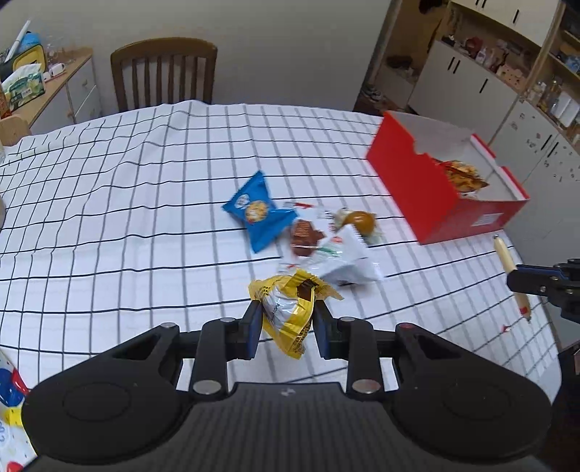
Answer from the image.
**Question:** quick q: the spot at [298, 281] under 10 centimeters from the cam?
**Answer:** No.

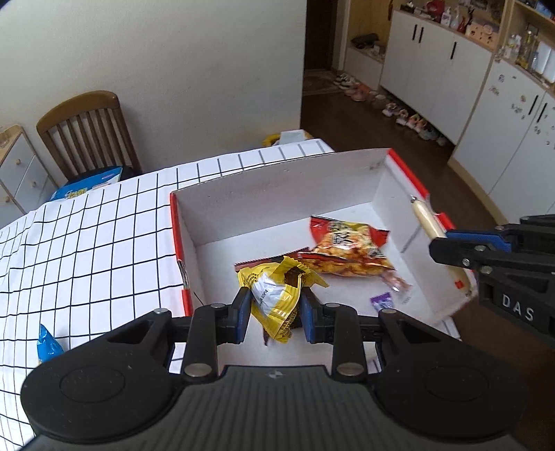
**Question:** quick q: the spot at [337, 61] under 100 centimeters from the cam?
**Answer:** No.

